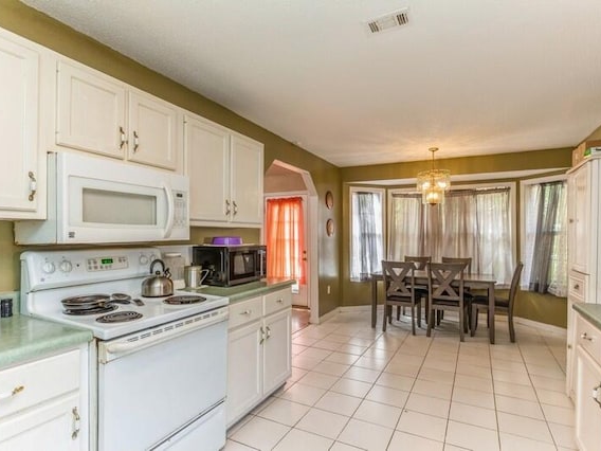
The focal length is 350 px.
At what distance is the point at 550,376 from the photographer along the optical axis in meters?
3.27

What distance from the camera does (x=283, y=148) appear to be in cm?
416

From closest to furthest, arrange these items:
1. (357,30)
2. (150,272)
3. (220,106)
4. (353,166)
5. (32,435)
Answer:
(32,435), (357,30), (150,272), (220,106), (353,166)

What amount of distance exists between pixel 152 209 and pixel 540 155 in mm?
4830

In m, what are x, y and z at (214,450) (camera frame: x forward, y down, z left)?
(2.01, 1.28, 0.49)

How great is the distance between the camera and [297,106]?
10.1 ft

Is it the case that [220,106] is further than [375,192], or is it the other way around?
[375,192]

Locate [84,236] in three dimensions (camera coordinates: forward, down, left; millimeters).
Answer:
(1643, 52, 1021)

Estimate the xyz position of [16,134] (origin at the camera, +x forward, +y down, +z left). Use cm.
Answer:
(147, -39, 121)

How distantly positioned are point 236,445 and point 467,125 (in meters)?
3.46

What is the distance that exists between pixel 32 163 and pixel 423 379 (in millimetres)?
3249

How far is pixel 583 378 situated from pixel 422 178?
2.75 meters

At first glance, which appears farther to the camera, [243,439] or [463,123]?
[463,123]

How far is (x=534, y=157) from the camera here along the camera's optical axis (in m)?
4.70

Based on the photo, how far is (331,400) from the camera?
275 cm

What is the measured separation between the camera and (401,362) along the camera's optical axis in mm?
3565

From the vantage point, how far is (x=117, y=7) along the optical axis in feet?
5.67

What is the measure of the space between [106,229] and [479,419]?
106 inches

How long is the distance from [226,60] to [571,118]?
3234 mm

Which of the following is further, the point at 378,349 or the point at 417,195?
the point at 417,195

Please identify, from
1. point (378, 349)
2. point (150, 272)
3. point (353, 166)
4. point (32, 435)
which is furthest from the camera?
point (353, 166)

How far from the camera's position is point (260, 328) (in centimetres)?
256

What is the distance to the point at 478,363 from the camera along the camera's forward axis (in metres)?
3.58
